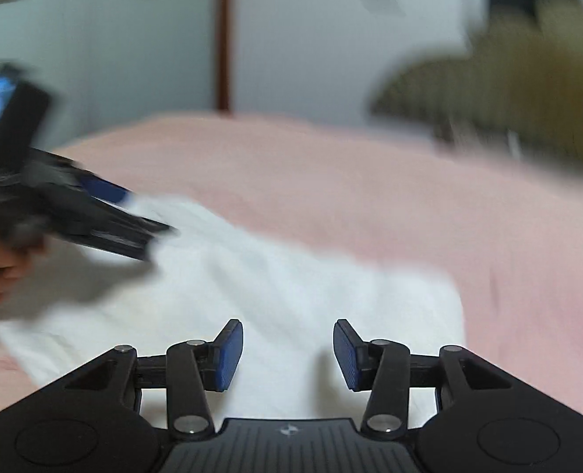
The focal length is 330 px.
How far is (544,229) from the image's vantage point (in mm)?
388

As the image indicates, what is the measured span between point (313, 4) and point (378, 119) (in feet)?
2.24

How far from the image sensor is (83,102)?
963 millimetres

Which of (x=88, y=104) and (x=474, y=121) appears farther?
(x=474, y=121)

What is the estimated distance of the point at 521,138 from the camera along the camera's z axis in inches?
46.34

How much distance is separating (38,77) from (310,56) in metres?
1.24

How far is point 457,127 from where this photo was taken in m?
1.20

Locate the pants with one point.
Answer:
(274, 290)

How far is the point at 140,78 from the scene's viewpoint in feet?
3.91

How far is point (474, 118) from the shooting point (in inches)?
49.15

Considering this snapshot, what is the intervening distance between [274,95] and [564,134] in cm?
148.2

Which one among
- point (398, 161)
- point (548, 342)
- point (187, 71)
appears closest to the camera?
point (548, 342)

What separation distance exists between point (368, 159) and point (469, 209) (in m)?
0.21

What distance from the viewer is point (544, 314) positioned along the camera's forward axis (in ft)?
0.81

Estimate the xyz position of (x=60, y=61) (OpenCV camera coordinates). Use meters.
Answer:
(-0.790, -0.612, 0.800)

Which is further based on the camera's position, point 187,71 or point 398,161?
point 187,71

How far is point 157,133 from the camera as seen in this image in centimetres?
66.6

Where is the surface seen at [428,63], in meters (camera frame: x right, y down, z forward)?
(0.605, -0.783, 1.234)
